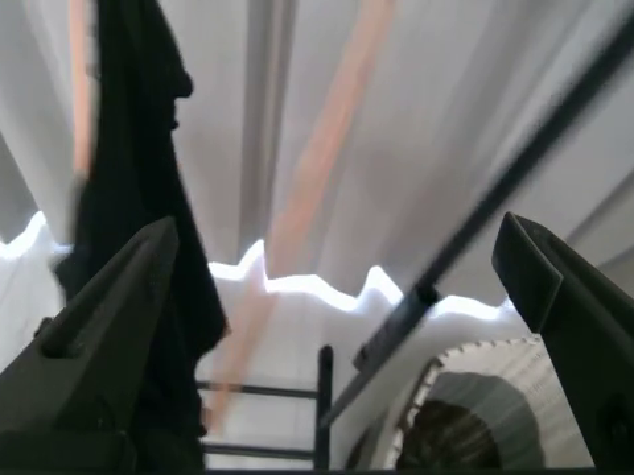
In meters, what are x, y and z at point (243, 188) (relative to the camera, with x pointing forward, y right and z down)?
(0.992, -0.172, -0.116)

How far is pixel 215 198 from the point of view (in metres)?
1.016

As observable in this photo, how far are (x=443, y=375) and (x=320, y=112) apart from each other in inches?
22.44

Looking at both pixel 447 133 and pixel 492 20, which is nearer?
pixel 492 20

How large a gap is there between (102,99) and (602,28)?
685 mm

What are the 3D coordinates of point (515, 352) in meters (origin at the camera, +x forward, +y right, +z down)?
(0.808, 0.372, 0.217)

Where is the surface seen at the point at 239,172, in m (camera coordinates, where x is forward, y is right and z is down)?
(0.946, -0.173, -0.146)

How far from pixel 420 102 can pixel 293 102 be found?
0.722ft

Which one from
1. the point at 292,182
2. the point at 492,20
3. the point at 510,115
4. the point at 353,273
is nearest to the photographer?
the point at 492,20

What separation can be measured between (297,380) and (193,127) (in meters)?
0.667

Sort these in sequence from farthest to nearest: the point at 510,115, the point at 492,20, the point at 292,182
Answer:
1. the point at 292,182
2. the point at 510,115
3. the point at 492,20

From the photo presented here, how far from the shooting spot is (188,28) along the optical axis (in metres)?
0.668

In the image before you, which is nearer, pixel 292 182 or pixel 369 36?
pixel 369 36

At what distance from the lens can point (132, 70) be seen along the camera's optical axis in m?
0.308

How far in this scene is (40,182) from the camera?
993 millimetres

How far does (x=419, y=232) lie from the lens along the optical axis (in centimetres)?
104.3

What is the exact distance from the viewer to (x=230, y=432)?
3.280ft

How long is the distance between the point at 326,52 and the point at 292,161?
262mm

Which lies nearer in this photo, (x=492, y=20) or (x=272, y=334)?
(x=492, y=20)

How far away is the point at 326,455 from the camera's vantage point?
3.256 feet

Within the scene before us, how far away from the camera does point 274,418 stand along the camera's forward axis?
3.392ft

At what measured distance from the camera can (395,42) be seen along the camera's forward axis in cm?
65.3

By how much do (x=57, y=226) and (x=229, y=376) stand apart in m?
0.613
